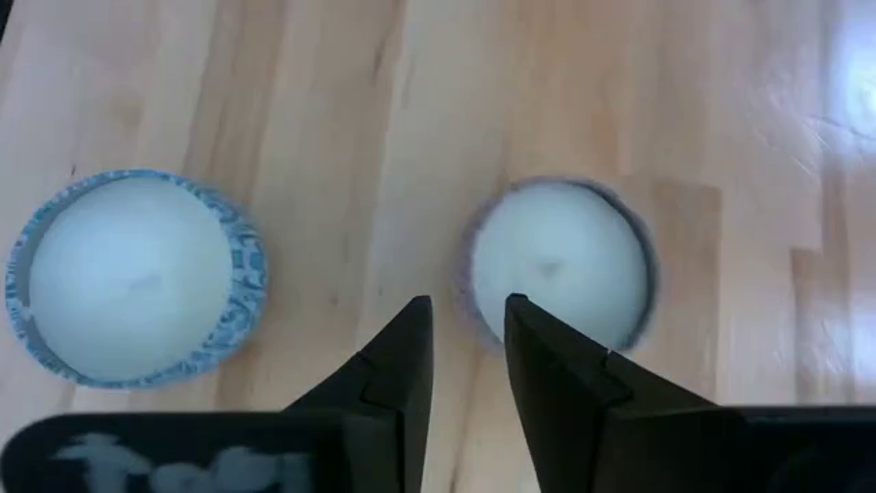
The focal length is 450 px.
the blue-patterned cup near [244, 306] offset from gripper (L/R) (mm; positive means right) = -65
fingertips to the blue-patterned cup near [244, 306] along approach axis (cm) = 1.6
